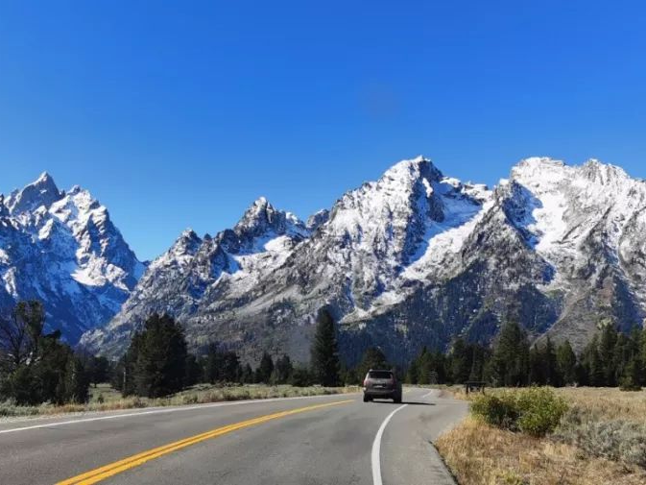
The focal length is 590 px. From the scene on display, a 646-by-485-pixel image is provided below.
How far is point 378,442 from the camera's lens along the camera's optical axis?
16.3 meters

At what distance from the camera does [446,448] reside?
15.3 m

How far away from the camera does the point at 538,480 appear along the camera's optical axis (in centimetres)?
1176

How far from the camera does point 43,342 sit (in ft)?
189

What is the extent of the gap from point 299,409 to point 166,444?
14793mm

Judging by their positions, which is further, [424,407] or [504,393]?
[424,407]

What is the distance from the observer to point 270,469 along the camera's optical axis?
440 inches

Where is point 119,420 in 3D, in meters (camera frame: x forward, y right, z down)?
(18.54, -6.59, 5.76)

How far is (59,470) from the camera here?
9514 millimetres

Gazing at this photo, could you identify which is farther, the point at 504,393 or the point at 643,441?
the point at 504,393

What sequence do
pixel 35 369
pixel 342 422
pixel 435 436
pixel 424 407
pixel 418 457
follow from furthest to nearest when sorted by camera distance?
1. pixel 35 369
2. pixel 424 407
3. pixel 342 422
4. pixel 435 436
5. pixel 418 457

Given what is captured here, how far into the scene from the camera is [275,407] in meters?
28.2

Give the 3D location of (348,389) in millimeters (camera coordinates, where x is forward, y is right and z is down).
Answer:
(60018, 2545, 14999)

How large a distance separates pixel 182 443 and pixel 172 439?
76 centimetres

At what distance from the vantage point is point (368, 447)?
1520 centimetres

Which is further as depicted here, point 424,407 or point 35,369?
point 35,369

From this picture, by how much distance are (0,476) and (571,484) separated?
34.3 ft

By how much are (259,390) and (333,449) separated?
31.1m

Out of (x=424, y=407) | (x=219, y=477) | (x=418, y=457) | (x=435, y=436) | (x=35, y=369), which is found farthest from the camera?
(x=35, y=369)

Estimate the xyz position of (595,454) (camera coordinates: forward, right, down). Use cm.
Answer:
(1492, 666, 522)

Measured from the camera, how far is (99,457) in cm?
1093

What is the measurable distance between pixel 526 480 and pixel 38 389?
5249cm

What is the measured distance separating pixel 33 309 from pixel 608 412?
50.2 meters
